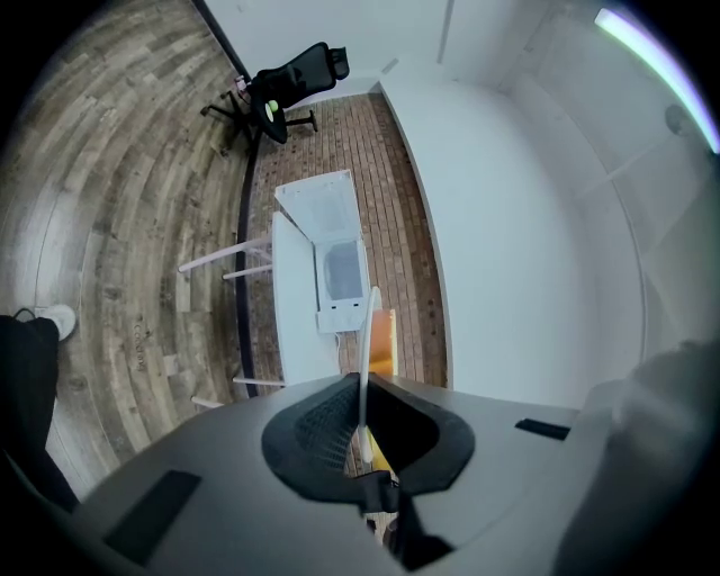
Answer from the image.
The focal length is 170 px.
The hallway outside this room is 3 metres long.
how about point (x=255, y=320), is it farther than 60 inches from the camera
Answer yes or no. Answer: No
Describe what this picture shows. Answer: A gripper holds a thin, pale object in a room with wood-look flooring, a white table with an open white appliance, and a black office chair.
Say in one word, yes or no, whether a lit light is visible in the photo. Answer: yes
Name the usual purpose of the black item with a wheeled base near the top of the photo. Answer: sitting on
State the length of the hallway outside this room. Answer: 3 metres
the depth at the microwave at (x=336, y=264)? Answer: 31.6 inches
